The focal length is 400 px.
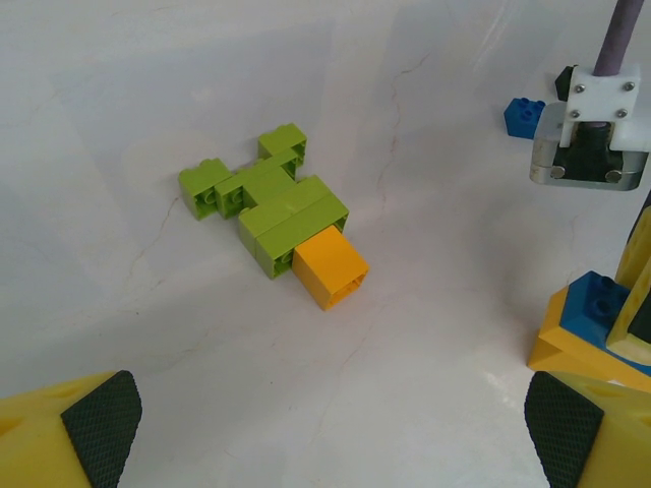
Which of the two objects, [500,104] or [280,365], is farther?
[500,104]

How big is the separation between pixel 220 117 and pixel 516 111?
268 mm

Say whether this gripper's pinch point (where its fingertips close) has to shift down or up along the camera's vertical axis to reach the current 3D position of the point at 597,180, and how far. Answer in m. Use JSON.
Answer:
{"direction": "up", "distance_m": 0.060}

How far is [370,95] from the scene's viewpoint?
0.375 meters

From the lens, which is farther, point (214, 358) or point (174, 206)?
point (174, 206)

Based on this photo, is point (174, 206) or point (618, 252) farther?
point (618, 252)

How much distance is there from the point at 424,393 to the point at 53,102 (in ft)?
1.166

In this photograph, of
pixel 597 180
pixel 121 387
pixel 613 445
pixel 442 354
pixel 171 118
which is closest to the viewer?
pixel 613 445

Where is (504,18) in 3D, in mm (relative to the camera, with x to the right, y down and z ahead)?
(213, -269, 475)

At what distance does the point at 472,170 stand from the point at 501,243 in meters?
0.073

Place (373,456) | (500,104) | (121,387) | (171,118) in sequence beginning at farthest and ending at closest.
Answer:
1. (500,104)
2. (171,118)
3. (373,456)
4. (121,387)

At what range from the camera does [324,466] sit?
8.78 inches

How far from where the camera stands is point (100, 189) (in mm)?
286

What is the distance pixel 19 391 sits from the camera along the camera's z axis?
0.219 meters

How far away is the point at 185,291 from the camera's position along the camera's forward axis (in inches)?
10.22

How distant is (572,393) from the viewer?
0.254ft

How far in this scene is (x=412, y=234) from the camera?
0.307m

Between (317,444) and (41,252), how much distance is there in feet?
0.700

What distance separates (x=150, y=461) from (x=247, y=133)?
24.1 centimetres

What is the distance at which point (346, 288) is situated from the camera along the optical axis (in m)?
0.271

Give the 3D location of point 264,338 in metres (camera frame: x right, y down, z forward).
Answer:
(-0.039, 0.060, 0.252)

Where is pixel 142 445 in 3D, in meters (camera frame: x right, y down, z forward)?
(-0.099, 0.110, 0.215)

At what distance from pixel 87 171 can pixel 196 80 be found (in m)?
0.124

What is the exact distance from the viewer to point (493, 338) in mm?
276

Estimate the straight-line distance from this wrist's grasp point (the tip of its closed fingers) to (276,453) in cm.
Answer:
15.6

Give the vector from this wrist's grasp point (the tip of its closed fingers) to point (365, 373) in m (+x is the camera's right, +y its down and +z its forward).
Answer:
(0.023, 0.047, 0.158)

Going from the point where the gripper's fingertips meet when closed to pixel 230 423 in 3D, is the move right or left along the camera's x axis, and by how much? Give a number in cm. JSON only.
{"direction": "left", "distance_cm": 5.6}
